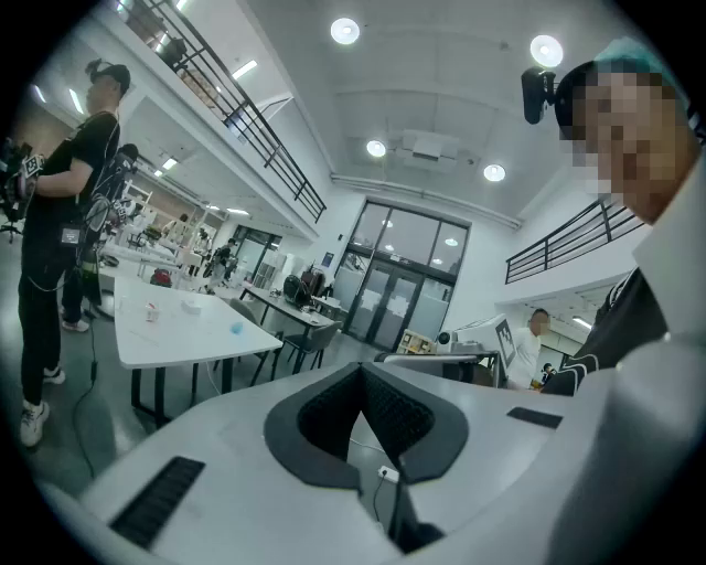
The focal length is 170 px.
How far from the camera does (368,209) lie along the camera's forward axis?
17.936 feet

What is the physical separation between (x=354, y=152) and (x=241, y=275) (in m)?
5.632

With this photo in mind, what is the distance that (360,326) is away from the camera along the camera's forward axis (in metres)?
4.747

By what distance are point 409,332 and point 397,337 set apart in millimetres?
1431

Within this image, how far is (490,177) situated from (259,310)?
634.5cm

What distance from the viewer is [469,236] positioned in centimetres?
420.3

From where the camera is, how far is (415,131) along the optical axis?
3017 mm

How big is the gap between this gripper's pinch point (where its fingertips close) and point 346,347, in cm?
381.8

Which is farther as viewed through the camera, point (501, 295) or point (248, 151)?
point (501, 295)

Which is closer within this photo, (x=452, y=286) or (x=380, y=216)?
(x=452, y=286)

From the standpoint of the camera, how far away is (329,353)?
2.870 meters

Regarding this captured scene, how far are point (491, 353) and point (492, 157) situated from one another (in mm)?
5092

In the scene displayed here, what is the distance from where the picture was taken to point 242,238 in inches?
222.66

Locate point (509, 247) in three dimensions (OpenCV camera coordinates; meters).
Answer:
(4.402, -1.032, 3.799)

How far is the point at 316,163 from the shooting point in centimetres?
433.4

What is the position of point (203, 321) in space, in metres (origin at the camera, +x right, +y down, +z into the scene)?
(-0.702, 0.176, 0.596)

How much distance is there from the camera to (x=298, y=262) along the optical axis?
495.6 centimetres

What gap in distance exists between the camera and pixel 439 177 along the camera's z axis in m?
4.072

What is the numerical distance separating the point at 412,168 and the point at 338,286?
421.2cm

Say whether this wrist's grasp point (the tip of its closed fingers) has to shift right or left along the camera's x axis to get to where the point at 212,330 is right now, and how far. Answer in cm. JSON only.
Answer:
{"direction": "left", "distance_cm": 63.2}

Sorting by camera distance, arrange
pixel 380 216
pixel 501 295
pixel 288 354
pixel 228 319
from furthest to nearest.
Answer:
pixel 380 216 > pixel 501 295 > pixel 288 354 > pixel 228 319

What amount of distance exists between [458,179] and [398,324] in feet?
14.796

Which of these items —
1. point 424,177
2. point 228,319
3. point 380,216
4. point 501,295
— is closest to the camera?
point 228,319

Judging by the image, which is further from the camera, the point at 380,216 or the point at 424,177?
the point at 380,216

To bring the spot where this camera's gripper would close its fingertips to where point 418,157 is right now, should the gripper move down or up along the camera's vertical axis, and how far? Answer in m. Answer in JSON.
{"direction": "up", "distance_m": 2.964}

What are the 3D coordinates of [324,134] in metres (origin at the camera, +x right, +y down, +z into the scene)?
(-0.926, -4.311, 3.827)

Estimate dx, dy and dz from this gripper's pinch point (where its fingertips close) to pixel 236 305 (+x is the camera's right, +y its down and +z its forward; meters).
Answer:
(-0.873, 0.104, 0.936)
